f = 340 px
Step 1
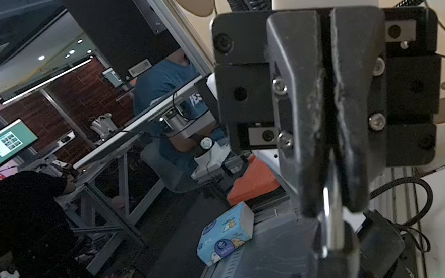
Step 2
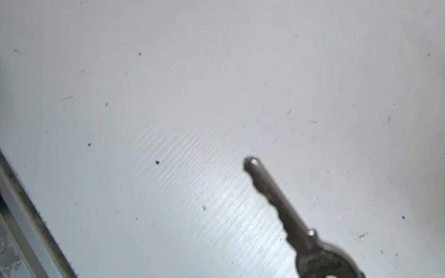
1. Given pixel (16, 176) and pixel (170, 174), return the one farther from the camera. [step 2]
Pixel (16, 176) is deeper.
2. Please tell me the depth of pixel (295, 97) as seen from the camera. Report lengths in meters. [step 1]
Somewhere near 0.093 meters.
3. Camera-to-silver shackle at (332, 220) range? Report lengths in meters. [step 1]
About 0.076 meters.
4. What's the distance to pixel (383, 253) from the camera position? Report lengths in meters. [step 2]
I'd estimate 0.185 meters.
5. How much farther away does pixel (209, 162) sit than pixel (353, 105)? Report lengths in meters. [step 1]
1.428 meters behind.
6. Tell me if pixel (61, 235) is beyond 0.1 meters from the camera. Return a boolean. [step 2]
true
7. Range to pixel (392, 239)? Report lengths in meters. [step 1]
0.449 meters.
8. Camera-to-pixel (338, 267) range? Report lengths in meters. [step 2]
Around 0.082 meters.
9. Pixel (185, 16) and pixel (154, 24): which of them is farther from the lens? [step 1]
It would be pixel (154, 24).
